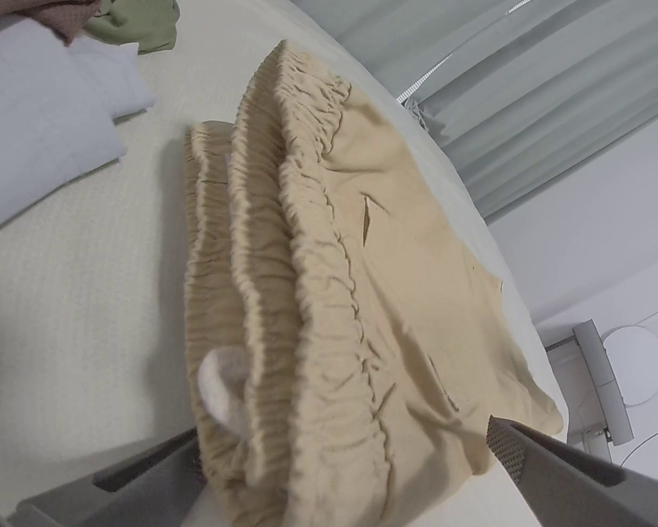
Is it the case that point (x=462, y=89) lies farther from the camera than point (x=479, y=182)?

No.

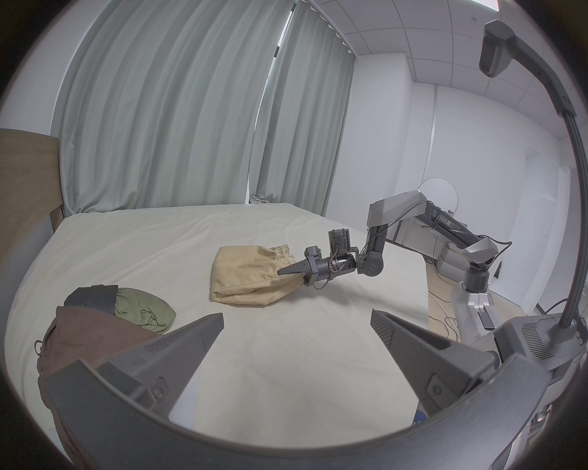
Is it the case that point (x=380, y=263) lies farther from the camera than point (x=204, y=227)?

No.

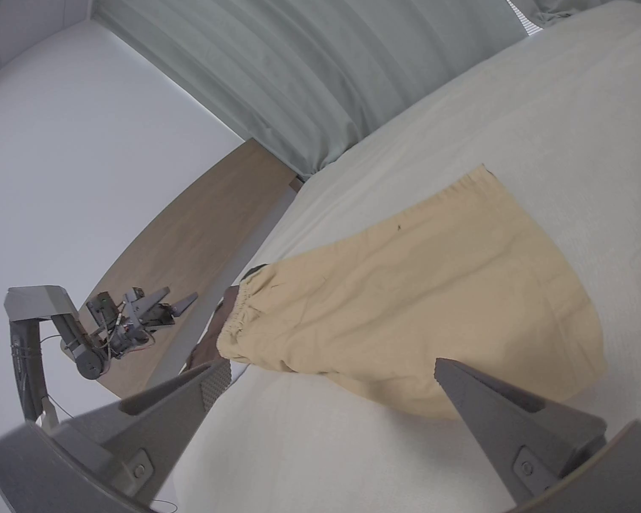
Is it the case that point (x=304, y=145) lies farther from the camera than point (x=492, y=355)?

Yes.

